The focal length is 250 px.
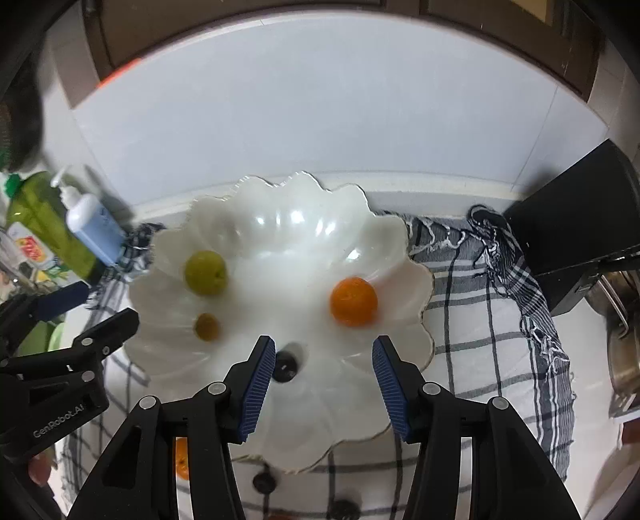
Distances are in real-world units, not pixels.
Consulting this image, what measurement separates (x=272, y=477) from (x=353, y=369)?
0.436ft

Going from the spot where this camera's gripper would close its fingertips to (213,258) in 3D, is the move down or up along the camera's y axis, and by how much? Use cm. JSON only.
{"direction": "up", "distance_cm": 5.4}

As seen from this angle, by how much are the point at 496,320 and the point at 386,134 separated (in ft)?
0.822

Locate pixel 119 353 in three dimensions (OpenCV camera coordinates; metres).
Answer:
(-0.268, 0.103, 0.228)

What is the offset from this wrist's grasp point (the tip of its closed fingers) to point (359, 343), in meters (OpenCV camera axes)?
(0.032, 0.028, 0.097)

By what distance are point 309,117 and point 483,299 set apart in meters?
0.286

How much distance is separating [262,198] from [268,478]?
0.293 m

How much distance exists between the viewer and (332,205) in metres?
0.262

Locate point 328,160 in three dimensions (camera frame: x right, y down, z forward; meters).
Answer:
(0.005, -0.132, 0.263)

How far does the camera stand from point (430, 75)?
16.4 cm

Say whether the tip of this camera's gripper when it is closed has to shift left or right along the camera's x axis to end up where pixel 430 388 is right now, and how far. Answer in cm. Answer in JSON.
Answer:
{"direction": "right", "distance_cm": 3.6}

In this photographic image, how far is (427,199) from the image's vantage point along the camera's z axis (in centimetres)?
29.6

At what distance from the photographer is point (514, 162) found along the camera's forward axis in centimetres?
24.4

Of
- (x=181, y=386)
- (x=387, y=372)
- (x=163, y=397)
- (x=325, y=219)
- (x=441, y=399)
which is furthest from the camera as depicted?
(x=325, y=219)

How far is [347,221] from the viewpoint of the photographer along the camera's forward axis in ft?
0.848

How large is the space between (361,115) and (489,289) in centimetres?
25.3

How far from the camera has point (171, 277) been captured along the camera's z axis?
23.8 centimetres

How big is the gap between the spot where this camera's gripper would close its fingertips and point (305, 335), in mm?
112

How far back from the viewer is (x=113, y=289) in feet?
0.871

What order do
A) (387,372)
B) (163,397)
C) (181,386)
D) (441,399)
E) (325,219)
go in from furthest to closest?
(325,219), (181,386), (163,397), (387,372), (441,399)

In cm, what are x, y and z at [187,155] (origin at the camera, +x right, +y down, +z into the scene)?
(-15.9, -14.1, 23.2)

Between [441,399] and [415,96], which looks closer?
[441,399]

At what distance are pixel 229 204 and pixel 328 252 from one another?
0.129 m

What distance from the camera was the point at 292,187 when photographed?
26.7 cm

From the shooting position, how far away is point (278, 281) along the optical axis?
267mm

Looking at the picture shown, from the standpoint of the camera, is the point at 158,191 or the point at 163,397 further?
the point at 158,191

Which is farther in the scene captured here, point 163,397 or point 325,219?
point 325,219
